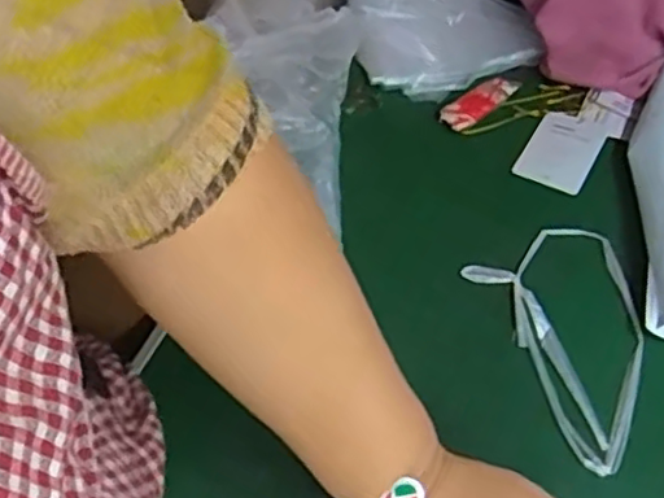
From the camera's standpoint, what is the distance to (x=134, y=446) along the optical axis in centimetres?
46.7

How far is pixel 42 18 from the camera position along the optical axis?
0.837 ft

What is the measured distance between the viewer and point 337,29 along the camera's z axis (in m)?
0.582

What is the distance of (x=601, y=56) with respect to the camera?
24.04 inches

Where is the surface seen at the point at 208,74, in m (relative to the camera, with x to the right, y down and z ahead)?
(-0.047, -0.067, 0.311)

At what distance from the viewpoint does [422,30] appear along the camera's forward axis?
678mm

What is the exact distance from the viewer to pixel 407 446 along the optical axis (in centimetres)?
38.0

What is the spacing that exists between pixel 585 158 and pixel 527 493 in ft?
0.951

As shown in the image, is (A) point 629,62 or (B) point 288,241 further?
(A) point 629,62

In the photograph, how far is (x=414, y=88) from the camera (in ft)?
2.121

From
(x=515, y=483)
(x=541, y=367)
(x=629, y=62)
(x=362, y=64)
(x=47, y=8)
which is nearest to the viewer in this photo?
(x=47, y=8)

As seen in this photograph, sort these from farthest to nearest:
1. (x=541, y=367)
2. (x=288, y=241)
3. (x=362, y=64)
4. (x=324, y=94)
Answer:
(x=362, y=64), (x=324, y=94), (x=541, y=367), (x=288, y=241)

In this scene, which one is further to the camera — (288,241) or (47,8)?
(288,241)

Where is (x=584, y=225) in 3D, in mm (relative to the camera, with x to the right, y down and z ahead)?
(177, -17, 559)

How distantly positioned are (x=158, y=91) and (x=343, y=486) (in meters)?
0.204

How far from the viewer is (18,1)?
24.8 centimetres

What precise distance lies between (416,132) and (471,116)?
45mm

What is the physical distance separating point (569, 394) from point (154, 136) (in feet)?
0.993

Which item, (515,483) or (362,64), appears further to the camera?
(362,64)

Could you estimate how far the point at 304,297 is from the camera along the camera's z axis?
355 mm

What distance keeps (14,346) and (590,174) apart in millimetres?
441

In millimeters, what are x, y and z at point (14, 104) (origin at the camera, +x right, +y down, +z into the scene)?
(-102, -46, 263)

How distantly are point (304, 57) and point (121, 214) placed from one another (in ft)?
0.885
